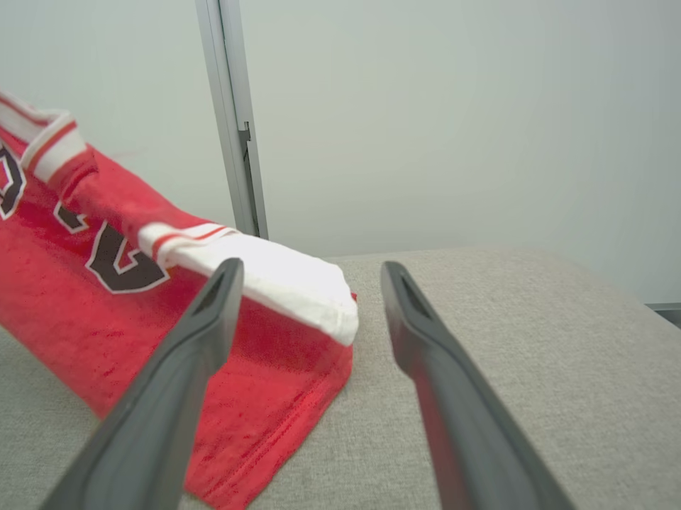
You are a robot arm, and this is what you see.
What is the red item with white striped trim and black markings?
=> A piece of clothing, likely a jersey
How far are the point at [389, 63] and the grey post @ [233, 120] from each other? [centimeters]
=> The distance from the point at [389, 63] to the grey post @ [233, 120] is 29.2 cm.
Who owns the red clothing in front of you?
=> I can't tell from the image who owns it.
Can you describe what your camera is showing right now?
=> Two dark grey gripper fingers reach forward over a greyish-beige fabric-like surface. On the left is a red garment with white striped trim and black markings outlined in white, with part of its white edge near the fingers. Behind it are pale, plain panels with a grey vertical frame between them.
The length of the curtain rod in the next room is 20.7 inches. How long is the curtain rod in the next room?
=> The curtain rod in the next room is 20.7 inches long.
